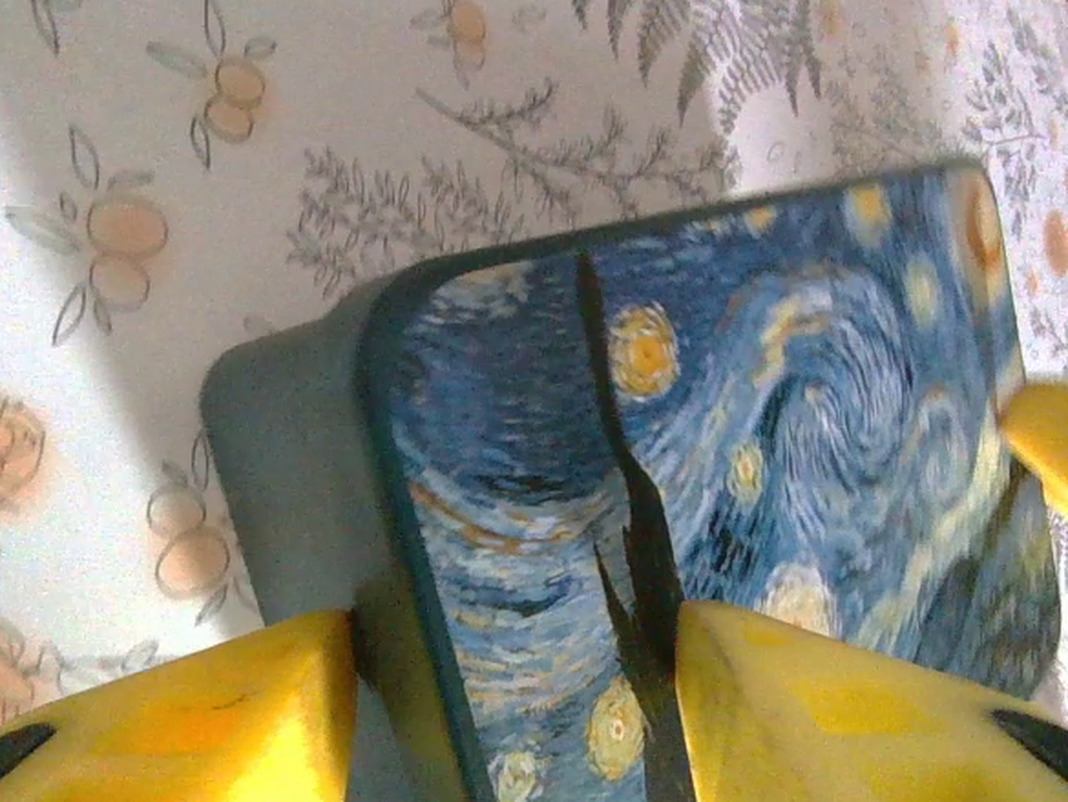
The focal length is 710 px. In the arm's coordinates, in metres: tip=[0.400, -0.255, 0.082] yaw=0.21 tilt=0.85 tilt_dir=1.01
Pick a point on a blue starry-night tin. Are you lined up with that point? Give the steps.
Blue starry-night tin: at (791, 415)
Going straight down, the gripper lands at: (518, 641)
Offset right in the picture: about 0.043 m
Offset up in the picture: about 0.030 m
Picture right, in the arm's axes = (cos(yaw), sin(yaw)) = (cos(0.21), sin(0.21)) = (0.978, 0.208)
Picture up, in the arm's axes = (-sin(yaw), cos(yaw)) = (-0.208, 0.978)
Move = offset right * picture right + offset up * picture up = 0.043 * (0.978, 0.208) + 0.030 * (-0.208, 0.978) = (0.036, 0.038) m
New position = tip + move = (0.400, -0.255) + (0.036, 0.038) = (0.436, -0.217) m
Length of the move = sqrt(0.036^2 + 0.038^2) = 0.052 m
Lined up (within 0.02 m)? 0.052 >= 0.02, so no
